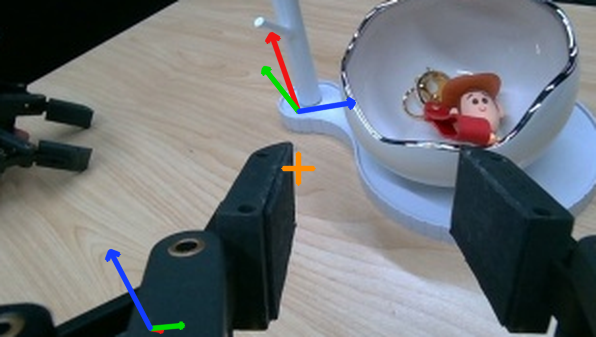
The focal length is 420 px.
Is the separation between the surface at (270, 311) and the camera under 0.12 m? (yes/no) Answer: Yes.
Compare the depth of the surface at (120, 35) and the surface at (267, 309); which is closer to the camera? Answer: The surface at (267, 309).
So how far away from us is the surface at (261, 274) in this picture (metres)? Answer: 0.077 m.
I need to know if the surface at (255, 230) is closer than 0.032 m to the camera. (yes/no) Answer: No.
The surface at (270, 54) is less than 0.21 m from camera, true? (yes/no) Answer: No.
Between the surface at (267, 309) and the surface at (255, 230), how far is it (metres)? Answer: 0.017 m.
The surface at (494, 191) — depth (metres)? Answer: 0.080 m.
